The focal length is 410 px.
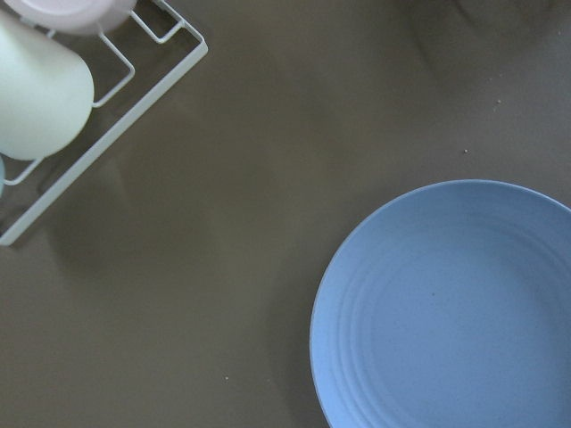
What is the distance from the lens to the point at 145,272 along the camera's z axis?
1.045ft

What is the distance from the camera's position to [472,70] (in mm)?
329

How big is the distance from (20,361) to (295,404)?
0.210 meters

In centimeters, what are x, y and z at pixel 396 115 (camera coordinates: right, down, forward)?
(8.7, -8.0, 32.7)

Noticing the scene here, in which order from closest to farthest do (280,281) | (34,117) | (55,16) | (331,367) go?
(55,16) < (34,117) < (331,367) < (280,281)

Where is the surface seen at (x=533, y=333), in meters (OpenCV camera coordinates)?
(0.179, 0.085, 0.299)

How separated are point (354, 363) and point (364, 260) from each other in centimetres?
7.4

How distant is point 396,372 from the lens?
0.984ft

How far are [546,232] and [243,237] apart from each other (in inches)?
8.72

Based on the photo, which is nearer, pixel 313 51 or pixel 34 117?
pixel 34 117

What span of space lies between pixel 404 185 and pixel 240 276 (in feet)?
0.474

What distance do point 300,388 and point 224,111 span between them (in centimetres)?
22.1

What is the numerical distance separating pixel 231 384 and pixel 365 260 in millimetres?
134

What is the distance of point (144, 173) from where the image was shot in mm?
329

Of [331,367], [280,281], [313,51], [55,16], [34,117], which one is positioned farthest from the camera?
[313,51]

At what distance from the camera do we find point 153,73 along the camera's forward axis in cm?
33.8

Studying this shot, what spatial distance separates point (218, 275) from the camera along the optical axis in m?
0.316

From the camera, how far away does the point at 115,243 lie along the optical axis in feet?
1.058

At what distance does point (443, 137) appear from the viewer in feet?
1.061

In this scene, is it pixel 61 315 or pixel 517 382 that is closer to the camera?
pixel 517 382

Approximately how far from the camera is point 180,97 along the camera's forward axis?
33.6 cm

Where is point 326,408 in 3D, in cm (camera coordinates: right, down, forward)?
(2.7, 13.0, 28.0)

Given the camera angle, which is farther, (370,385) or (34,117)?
(370,385)
